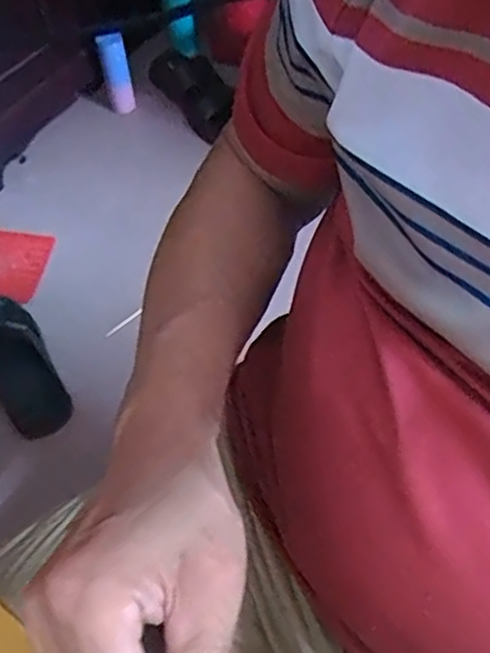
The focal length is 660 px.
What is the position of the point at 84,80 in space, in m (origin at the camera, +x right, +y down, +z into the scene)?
(-0.281, -0.432, 1.161)

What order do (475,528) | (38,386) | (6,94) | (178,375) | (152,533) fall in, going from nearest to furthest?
(152,533) < (475,528) < (178,375) < (38,386) < (6,94)

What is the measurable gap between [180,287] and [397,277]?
4.79 inches

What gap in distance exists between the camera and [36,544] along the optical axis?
1.701 ft

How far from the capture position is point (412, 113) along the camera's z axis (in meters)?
0.260

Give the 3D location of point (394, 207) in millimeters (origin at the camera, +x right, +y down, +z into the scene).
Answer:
(65, -51, 282)

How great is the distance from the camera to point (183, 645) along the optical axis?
0.777 ft

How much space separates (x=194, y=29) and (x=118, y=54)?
0.191 meters

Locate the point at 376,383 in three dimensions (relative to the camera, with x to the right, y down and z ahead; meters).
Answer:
(0.060, 0.026, 0.301)

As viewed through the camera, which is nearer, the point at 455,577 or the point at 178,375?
the point at 455,577

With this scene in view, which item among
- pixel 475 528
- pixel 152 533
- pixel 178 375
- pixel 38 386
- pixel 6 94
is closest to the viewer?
pixel 152 533

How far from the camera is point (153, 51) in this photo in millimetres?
1217

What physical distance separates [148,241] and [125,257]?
0.061 meters

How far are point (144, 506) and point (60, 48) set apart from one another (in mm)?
1038

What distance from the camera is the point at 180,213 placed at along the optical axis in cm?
41.3

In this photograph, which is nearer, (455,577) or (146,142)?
(455,577)

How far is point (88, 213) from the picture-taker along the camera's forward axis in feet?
3.680

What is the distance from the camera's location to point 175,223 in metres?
0.409

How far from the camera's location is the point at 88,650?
0.700 feet

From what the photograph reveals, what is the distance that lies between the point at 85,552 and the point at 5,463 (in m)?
0.759

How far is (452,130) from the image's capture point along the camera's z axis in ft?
0.826

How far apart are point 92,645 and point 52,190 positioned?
983 mm

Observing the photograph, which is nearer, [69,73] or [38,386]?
[38,386]
